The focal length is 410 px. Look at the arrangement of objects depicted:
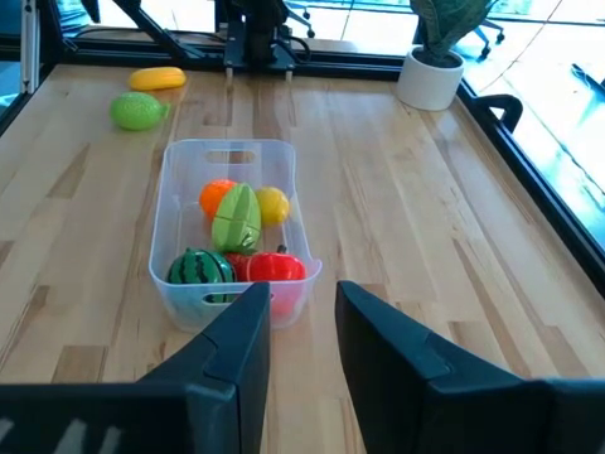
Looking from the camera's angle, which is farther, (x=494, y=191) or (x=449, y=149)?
(x=449, y=149)

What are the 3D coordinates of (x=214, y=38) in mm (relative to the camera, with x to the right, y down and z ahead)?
(-177, -378, 806)

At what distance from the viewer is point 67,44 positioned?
69.0cm

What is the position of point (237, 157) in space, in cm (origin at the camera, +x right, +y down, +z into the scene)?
(-7.6, -8.1, 46.9)

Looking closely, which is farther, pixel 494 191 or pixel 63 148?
pixel 494 191

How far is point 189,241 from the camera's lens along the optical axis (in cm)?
42.6

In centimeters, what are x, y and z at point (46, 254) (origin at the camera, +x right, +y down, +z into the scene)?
(-25.6, 2.7, 38.5)

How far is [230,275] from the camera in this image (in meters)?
0.340

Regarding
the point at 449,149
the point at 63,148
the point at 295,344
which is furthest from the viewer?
the point at 449,149

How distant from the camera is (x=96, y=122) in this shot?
55.0cm

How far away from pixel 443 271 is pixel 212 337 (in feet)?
1.387

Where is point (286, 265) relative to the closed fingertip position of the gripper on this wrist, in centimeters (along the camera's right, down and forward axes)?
(-1.5, 1.4, 24.0)

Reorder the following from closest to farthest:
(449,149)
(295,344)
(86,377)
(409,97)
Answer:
(86,377), (295,344), (449,149), (409,97)

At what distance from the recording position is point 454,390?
0.055 meters

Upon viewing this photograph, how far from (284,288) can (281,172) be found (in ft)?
0.614

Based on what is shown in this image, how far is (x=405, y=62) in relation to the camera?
2.358ft

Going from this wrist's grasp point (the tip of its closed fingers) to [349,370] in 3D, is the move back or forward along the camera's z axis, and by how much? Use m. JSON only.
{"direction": "back", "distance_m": 0.018}

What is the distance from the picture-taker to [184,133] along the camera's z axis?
0.574m

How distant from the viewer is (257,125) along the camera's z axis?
2.013 ft

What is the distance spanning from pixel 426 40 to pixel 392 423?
2.389 ft

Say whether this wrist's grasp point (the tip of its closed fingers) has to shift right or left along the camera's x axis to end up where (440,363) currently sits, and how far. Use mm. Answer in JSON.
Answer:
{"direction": "right", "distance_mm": 20}

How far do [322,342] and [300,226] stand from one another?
0.439 ft

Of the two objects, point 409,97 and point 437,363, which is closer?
point 437,363

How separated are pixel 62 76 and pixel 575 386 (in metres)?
0.763

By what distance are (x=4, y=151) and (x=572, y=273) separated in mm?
695

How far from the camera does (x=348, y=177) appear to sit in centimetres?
55.1

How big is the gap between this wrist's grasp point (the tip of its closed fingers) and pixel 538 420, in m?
0.074
